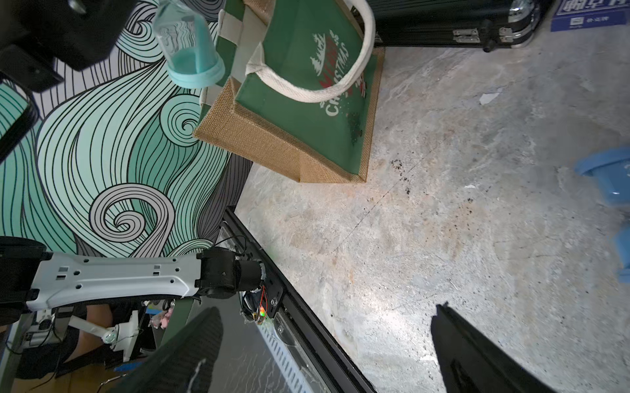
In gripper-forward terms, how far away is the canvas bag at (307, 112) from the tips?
25.3 cm
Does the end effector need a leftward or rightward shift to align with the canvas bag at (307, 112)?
Left
